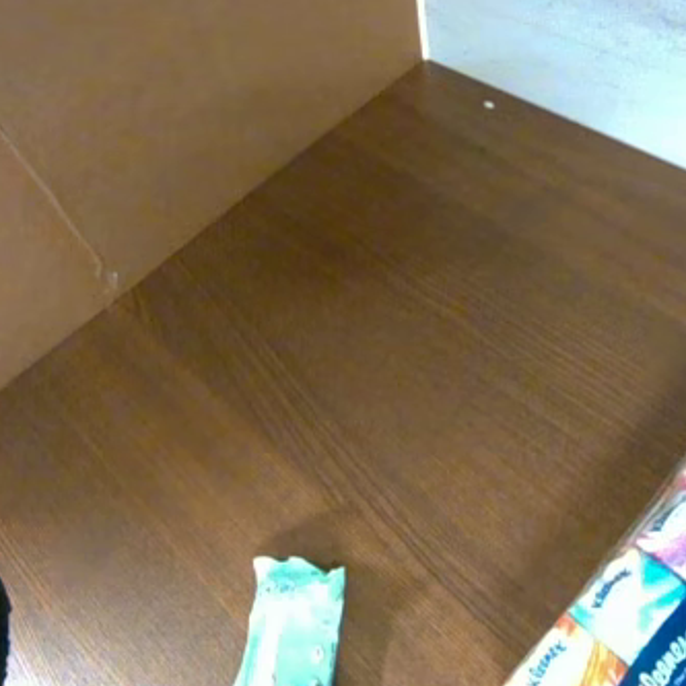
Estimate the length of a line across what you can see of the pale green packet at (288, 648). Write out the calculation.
True size ≈ 5.3 cm
Opposite edges: (248, 642), (335, 656)
Size in pixels = √((335 - 248)² + (656 - 642)²) = 88 px
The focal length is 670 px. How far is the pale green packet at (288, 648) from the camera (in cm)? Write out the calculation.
Depth = focal length · true size / size in pixels = 670 · 5.3 / 88 = 40.4 cm
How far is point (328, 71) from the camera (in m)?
0.651
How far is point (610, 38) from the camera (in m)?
0.559
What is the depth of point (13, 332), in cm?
55.7
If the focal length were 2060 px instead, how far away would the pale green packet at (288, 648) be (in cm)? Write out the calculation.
Depth = focal length · true size / size in pixels = 2060 · 5.3 / 88 = 124.1 cm
